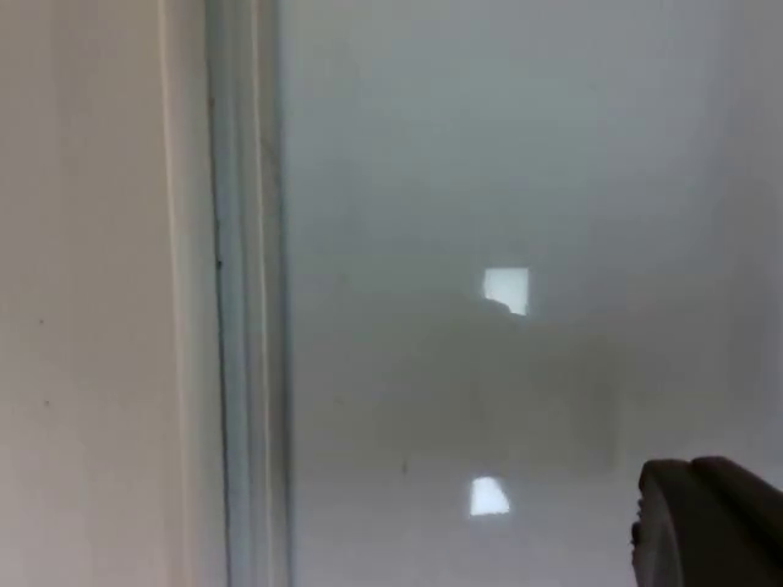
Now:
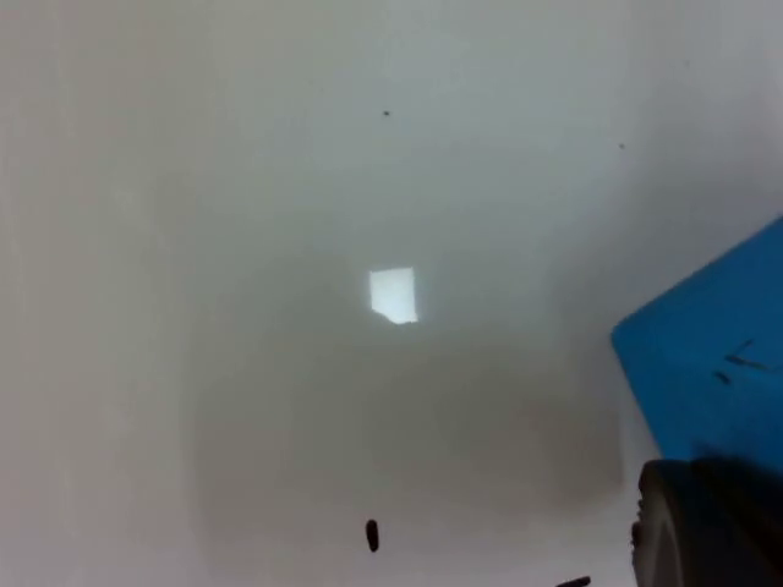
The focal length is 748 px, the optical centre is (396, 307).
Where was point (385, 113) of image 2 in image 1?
out of view
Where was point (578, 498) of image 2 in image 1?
out of view
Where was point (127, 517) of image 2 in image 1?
[647, 370]
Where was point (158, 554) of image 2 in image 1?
[661, 404]
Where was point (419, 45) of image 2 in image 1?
out of view
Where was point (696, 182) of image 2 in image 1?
out of view
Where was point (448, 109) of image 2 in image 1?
out of view
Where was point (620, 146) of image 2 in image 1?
out of view
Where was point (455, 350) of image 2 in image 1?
out of view
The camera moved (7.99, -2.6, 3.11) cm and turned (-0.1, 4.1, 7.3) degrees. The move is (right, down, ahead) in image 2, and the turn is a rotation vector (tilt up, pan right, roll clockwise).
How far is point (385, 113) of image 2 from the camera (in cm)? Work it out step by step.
Same point in image 1: out of view, so can't triangulate
Depth by eye ≈ 12.4 cm
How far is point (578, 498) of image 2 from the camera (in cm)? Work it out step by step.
Same point in image 1: out of view, so can't triangulate
Depth by eye ≈ 14.1 cm
